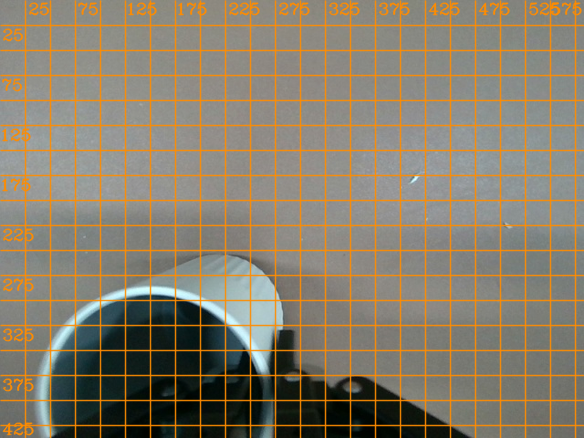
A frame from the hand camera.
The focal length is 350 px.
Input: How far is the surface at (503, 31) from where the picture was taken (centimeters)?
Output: 20.5 centimeters
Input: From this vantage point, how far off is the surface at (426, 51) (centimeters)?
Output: 20.6 centimeters
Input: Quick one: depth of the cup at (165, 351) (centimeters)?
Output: 19.5 centimeters
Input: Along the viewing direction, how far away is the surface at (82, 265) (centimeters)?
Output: 21.1 centimeters
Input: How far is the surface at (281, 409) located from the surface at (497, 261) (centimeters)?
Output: 17.3 centimeters
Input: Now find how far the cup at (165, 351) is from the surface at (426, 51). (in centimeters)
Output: 22.8 centimeters
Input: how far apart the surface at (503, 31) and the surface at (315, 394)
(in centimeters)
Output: 22.4 centimeters
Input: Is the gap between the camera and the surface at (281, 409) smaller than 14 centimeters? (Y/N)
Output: Y
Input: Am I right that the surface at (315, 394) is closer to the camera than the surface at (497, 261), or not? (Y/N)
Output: Y
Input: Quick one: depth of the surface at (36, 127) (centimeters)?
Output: 20.6 centimeters
